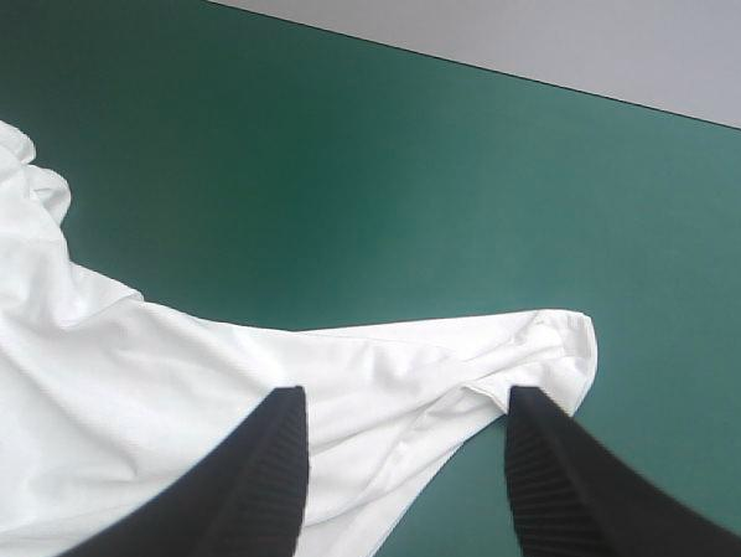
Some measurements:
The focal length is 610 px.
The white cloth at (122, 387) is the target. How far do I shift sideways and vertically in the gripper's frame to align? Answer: left 20.3 cm / down 16.9 cm
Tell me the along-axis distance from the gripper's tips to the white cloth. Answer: 28.9 cm
